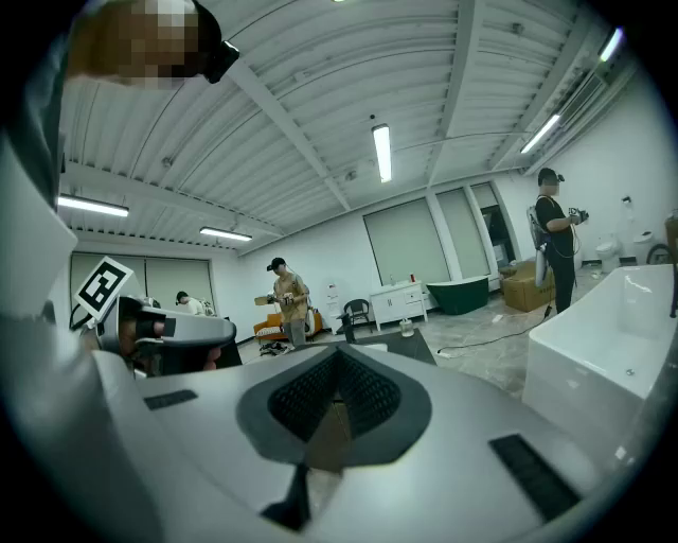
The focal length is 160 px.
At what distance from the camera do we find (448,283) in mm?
2936

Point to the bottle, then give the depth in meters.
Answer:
[407,327], 0.782 meters

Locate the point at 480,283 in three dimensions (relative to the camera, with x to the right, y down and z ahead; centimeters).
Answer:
(264.4, 29.8, 241.8)

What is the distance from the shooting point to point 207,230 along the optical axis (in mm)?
2360

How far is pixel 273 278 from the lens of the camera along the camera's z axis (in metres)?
4.403

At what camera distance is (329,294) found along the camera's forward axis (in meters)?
3.579

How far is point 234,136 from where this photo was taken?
1.292 m

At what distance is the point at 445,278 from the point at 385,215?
2049mm

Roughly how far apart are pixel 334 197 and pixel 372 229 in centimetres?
118.7

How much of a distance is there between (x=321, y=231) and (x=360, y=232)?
1.015 m

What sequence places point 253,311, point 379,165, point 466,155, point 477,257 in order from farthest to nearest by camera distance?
point 253,311 > point 477,257 > point 466,155 > point 379,165

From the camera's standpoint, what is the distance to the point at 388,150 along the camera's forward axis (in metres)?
1.707

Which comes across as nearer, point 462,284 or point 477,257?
point 462,284

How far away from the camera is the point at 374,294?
3069 mm

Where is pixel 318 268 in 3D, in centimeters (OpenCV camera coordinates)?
(-53.5, 2.5, 403.2)

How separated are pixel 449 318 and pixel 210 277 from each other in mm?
5993

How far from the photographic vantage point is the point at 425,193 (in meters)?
3.325
